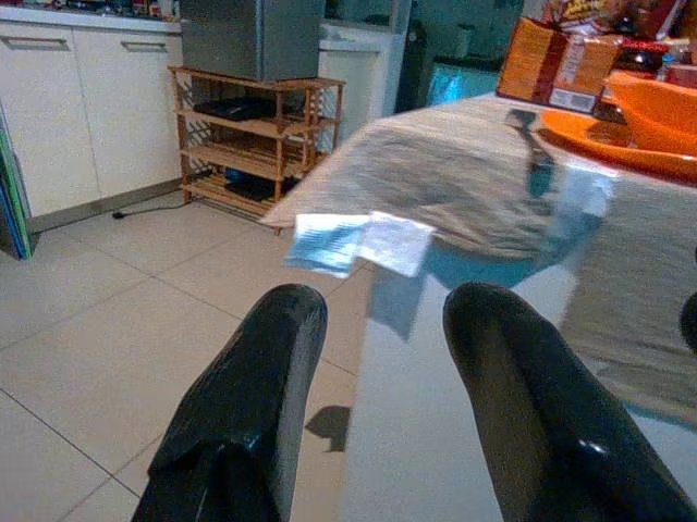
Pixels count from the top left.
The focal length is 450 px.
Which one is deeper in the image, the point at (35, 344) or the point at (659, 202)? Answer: the point at (35, 344)
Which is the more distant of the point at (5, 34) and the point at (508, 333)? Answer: the point at (5, 34)
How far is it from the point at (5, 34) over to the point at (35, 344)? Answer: about 79.4 cm
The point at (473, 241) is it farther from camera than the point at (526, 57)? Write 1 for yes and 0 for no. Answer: 0
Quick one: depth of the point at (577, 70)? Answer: about 65.3 cm
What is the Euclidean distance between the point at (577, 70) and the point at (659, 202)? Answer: about 42.8 cm
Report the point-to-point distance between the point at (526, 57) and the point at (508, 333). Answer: about 73.0 cm
